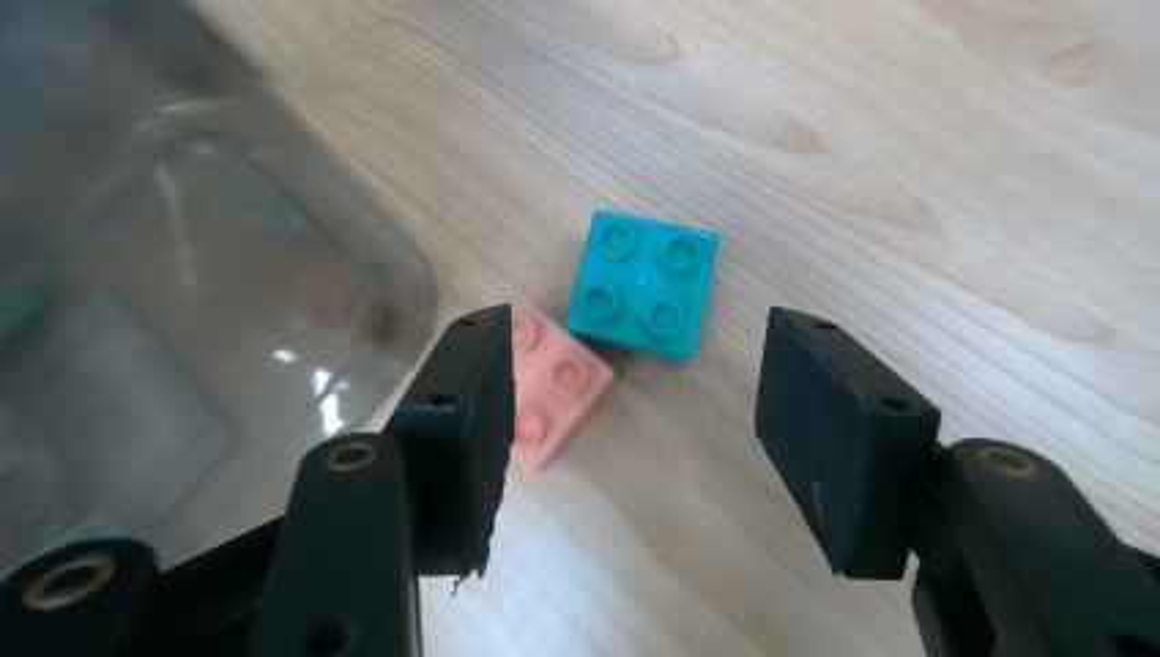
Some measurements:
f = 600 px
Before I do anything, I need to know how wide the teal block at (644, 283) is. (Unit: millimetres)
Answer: I'd say 31 millimetres.
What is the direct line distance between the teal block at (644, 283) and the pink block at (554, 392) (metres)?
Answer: I get 0.034 metres.
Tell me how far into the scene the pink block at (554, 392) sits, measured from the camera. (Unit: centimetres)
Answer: 14.2 centimetres from the camera.
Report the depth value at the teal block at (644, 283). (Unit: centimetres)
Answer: Looks like 14.5 centimetres.
